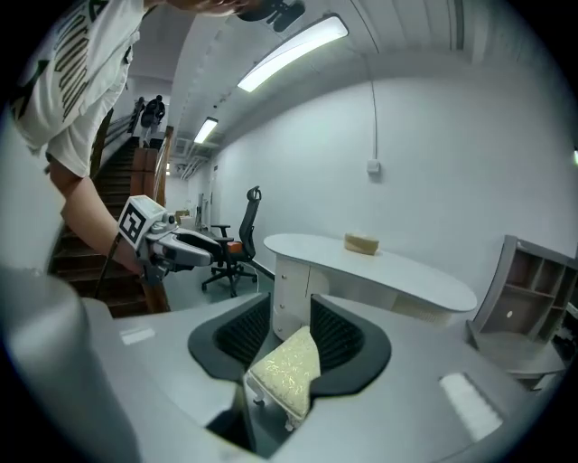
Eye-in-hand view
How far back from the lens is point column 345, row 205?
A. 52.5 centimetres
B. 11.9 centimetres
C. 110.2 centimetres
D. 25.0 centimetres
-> C
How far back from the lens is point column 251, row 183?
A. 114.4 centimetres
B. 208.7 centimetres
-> B
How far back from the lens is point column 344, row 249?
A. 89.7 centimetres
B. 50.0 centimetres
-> A
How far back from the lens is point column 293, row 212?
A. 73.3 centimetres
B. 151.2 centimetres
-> B
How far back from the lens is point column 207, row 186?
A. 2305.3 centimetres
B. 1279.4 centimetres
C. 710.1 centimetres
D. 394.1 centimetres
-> D
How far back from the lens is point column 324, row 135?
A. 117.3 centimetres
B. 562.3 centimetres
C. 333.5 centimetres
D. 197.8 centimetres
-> A
